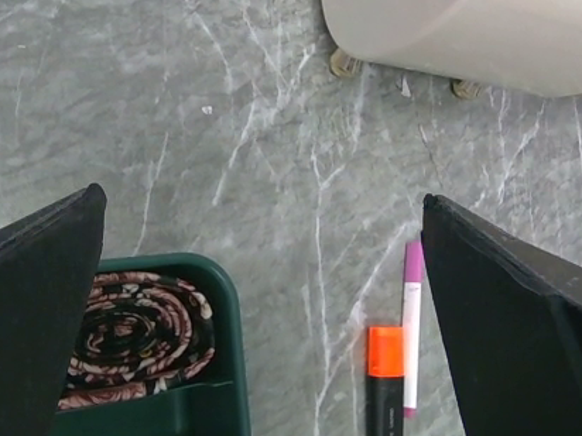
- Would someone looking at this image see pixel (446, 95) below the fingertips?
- no
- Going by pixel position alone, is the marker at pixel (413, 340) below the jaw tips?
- yes
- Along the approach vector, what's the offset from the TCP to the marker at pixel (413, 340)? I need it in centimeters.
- 6.1 centimeters
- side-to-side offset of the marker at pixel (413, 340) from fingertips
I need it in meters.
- 0.099 meters to the right
